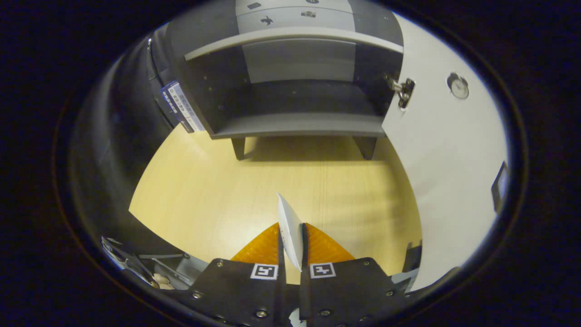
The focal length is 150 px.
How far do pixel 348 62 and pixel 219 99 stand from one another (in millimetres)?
385

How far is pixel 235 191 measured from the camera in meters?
0.306

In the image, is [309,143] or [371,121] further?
[309,143]

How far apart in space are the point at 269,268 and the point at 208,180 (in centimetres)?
33.8

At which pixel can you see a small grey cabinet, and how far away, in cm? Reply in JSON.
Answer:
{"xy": [295, 129], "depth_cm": 23.7}

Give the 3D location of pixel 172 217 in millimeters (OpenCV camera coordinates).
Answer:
(-322, 146, 273)

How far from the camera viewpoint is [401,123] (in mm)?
167

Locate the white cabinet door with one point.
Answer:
(445, 154)

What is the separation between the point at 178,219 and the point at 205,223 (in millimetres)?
98

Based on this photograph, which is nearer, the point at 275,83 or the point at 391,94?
the point at 391,94

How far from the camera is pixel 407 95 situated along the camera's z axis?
13.2 centimetres

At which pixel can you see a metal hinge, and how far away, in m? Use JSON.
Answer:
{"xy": [403, 91], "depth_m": 0.137}

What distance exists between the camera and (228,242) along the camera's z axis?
9.41 inches

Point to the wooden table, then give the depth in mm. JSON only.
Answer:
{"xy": [204, 195], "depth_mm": 307}

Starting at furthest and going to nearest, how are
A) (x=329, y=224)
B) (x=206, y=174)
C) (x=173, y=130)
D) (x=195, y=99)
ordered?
1. (x=173, y=130)
2. (x=206, y=174)
3. (x=329, y=224)
4. (x=195, y=99)

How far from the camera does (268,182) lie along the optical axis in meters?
0.312

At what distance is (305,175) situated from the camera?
31.3 centimetres

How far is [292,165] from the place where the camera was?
1.087 ft

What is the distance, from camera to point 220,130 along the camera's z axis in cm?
25.4

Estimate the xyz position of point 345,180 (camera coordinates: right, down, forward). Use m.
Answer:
(0.106, 0.025, 0.295)

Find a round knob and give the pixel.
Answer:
(458,85)

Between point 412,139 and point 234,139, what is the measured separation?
13.22 inches
